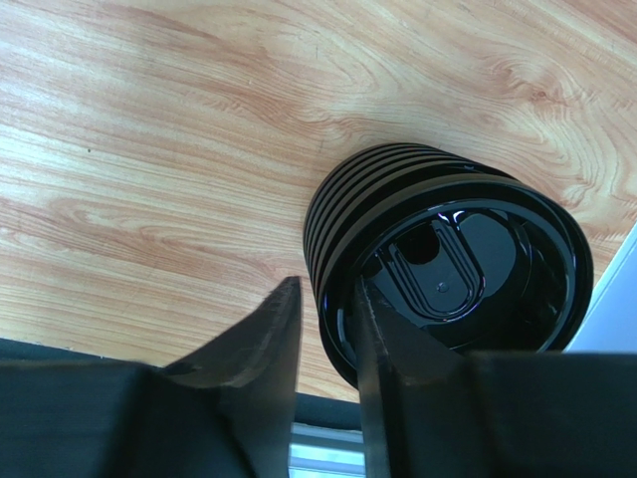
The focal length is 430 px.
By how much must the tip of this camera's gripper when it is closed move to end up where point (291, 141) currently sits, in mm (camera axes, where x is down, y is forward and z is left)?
(-62, 50, 15)

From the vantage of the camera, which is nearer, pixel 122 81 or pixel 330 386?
pixel 122 81

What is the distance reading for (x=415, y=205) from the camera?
0.13 metres

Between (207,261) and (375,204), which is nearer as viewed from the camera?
(375,204)

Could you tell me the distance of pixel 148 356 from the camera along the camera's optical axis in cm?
23.0

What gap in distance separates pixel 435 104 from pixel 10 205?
0.650ft

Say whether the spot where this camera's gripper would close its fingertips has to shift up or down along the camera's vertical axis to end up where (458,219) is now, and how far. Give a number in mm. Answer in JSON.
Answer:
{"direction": "up", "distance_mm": 23}

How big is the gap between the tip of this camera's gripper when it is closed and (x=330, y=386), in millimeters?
133

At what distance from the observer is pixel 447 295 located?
0.15 meters

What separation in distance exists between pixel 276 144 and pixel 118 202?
0.08m

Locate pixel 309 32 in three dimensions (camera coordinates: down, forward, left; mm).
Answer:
(-89, 183, 4)

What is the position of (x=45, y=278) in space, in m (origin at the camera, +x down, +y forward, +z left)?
(0.019, 0.204, 0.129)

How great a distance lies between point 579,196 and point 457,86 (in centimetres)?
10.1

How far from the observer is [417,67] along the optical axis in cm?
19.6

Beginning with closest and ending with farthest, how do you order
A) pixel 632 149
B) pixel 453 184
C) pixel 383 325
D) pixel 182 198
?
pixel 383 325 < pixel 453 184 < pixel 182 198 < pixel 632 149

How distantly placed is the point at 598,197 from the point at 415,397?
0.25 metres

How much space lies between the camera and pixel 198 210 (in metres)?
0.20

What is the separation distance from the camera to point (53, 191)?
0.625 ft

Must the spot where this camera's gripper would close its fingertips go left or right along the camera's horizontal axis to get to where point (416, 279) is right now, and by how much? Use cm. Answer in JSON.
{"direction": "right", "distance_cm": 3.2}

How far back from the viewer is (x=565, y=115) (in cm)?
21.7

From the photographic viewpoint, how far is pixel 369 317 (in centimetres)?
10.5

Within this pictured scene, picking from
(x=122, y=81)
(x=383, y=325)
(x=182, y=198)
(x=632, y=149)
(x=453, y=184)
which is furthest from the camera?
(x=632, y=149)

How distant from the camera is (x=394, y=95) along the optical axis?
0.20 m

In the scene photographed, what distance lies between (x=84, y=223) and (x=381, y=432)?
17.3cm

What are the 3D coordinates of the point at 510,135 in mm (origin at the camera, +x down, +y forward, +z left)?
(-53, 216, -98)

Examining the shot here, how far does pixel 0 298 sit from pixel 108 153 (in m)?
0.09
